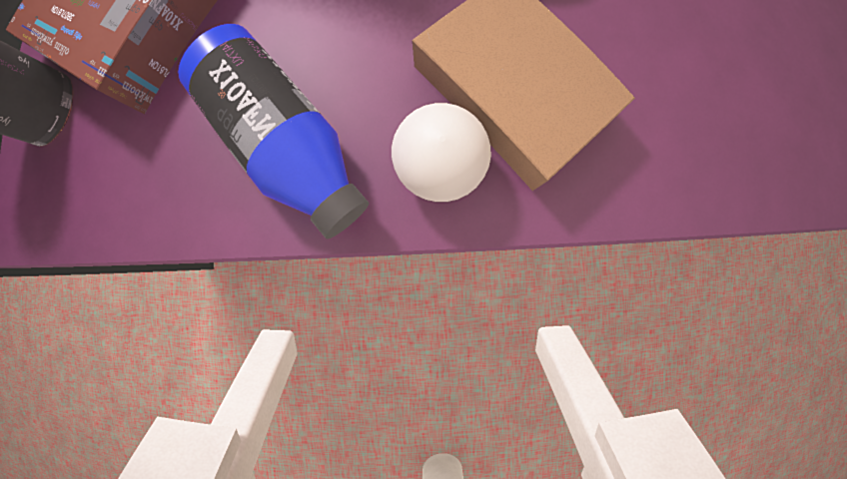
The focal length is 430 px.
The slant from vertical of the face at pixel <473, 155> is 50°.
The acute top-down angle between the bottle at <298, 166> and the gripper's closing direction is 50°.
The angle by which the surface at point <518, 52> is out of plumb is 90°.
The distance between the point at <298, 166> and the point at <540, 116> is 12.9 centimetres.
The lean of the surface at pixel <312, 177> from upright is 63°.
